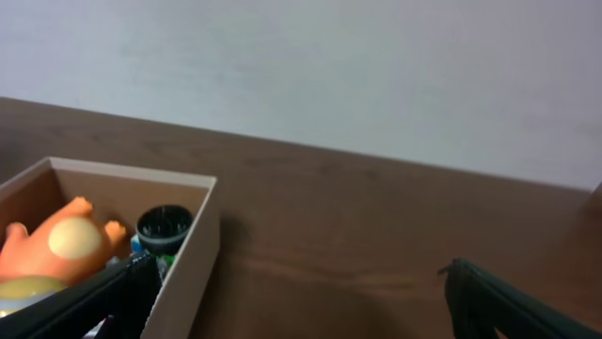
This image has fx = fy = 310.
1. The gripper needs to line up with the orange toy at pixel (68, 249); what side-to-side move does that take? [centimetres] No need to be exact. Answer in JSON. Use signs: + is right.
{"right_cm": -20}
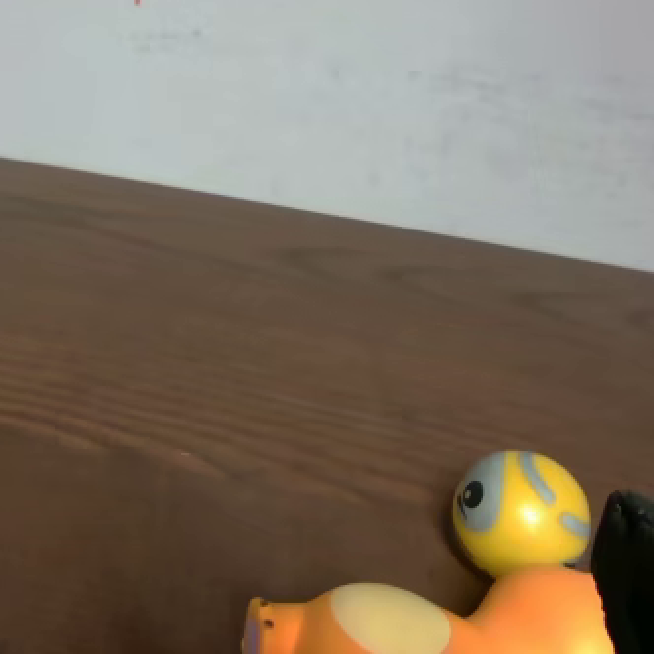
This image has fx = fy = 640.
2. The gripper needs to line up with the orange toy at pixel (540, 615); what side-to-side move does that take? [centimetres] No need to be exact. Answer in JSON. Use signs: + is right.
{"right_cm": 9}
